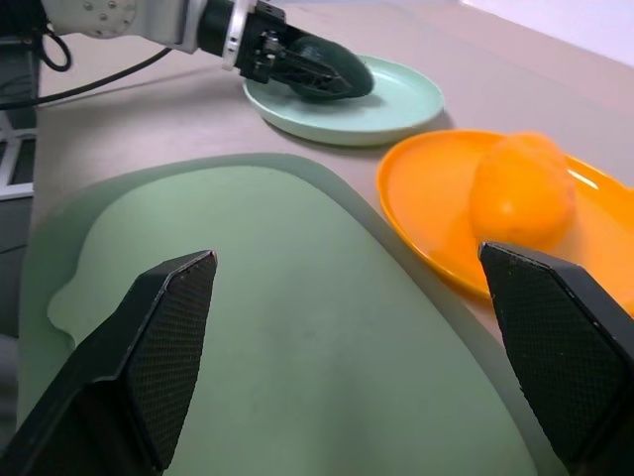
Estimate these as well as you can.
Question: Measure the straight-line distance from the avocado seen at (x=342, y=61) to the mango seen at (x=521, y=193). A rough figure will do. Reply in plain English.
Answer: Somewhere around 19cm.

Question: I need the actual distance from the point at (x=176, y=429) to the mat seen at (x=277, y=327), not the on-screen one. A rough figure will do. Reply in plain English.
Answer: Somewhere around 12cm.

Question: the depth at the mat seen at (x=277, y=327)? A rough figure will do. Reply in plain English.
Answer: 20cm.

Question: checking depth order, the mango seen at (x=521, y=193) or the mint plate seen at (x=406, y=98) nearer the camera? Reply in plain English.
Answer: The mango is closer to the camera.

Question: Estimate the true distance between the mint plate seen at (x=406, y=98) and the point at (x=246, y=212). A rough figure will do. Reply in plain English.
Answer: Around 23cm, point to point.

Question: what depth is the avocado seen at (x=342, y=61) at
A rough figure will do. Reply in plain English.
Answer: Approximately 34cm.

